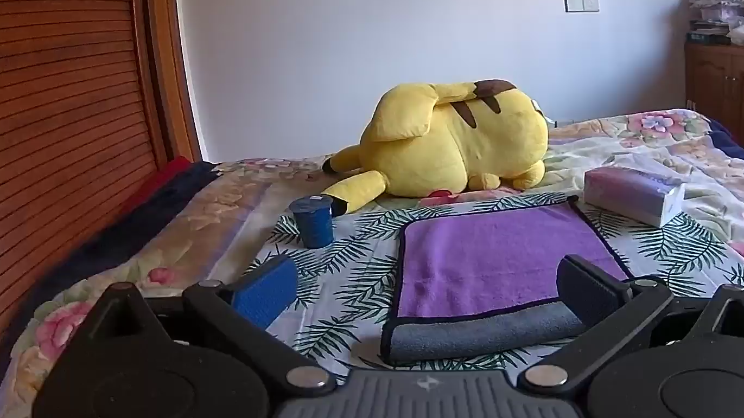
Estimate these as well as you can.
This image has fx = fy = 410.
**Question:** Does the purple towel @ (497, 256) come before or after the image centre in a right-to-left scan?
**Answer:** before

**Question:** Measuring how far the blue cup is from the tissue pack, with the tape's end hooked on the tissue pack, which way does the tape run across the photo: right or left?
**Answer:** left

**Question:** When adding a border on one side to centre the tissue pack, which side is left without a border, left or right?
**Answer:** left

**Question:** If the yellow plush toy started tipping sideways toward the blue cup, which side of the yellow plush toy, right or left as the camera sees it, would need a brace?
**Answer:** left

**Question:** Hit the purple towel @ (497, 256) from its right side, as seen in the image: would it move toward the picture's middle?
**Answer:** yes

**Question:** A rangefinder aimed at the grey underside accidentally measured the tissue pack instead. Is the resulting reading for the grey underside too high or too low?
**Answer:** too high

